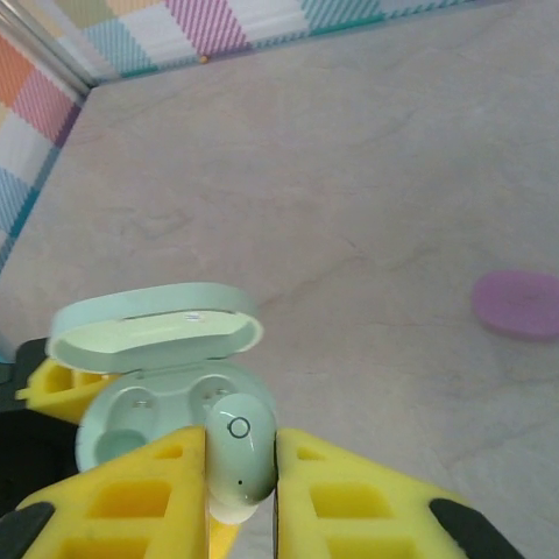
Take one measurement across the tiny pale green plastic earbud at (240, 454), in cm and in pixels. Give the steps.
True span ~ 2.5 cm
Edges: (239, 394), (242, 521)
Apparent span = sqrt((242 - 239)**2 + (521 - 394)**2) = 127 px
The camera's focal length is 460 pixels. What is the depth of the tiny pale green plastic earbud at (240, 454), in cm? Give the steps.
Depth = focal length * true span / apparent span = 460 * 2.5 / 127 = 9.1 cm
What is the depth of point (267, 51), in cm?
56.3
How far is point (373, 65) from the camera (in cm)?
46.5
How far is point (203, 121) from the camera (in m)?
0.571
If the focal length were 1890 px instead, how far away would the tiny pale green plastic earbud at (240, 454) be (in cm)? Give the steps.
Depth = focal length * true span / apparent span = 1890 * 2.5 / 127 = 37.2 cm
